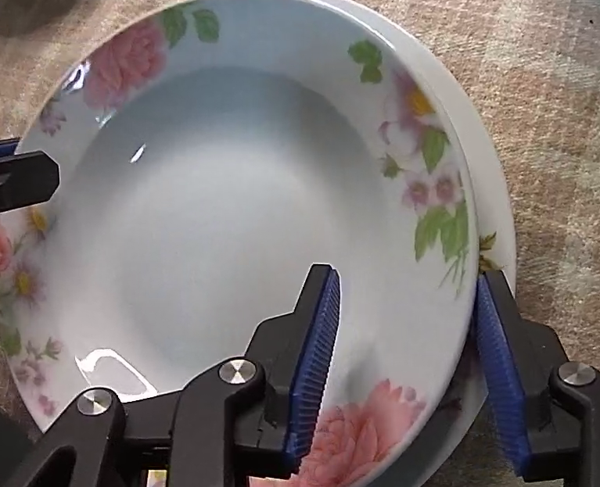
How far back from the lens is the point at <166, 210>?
17.7 cm
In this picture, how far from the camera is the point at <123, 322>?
17.2 cm
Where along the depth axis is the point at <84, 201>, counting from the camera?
17.8 cm
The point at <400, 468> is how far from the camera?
11.7 cm
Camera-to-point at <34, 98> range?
23.1 cm
